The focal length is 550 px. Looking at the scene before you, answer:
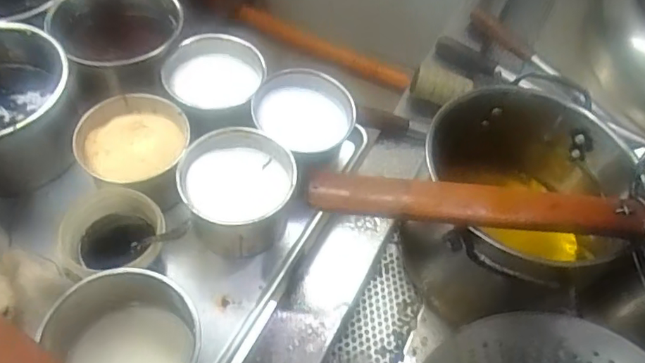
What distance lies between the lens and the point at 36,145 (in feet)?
2.082

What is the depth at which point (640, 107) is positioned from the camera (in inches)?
38.48

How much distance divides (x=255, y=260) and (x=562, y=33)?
744 mm

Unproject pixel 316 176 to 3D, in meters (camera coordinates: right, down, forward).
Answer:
(-0.006, -0.005, 0.550)

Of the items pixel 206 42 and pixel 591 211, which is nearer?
pixel 591 211

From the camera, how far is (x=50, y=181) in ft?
2.163

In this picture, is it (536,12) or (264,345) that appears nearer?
(264,345)

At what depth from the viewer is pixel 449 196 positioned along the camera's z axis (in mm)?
529

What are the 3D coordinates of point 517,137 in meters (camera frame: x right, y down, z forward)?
(0.243, -0.055, 0.683)

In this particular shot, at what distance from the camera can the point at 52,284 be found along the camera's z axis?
0.538m

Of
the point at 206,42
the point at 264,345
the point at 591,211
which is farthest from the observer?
the point at 206,42

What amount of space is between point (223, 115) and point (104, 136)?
0.136m

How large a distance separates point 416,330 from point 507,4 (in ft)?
2.102

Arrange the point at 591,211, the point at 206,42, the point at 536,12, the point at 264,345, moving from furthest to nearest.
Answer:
the point at 536,12, the point at 206,42, the point at 264,345, the point at 591,211

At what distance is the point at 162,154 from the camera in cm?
61.1

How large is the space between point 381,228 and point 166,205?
271mm

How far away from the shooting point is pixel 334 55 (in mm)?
1958

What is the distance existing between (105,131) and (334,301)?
0.331m

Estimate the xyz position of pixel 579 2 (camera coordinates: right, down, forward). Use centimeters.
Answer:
(49.5, -34.5, 105.2)

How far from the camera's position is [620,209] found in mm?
524

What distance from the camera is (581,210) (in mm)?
525

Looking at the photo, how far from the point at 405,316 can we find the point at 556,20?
67.2 cm

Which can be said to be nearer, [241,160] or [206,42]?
[241,160]
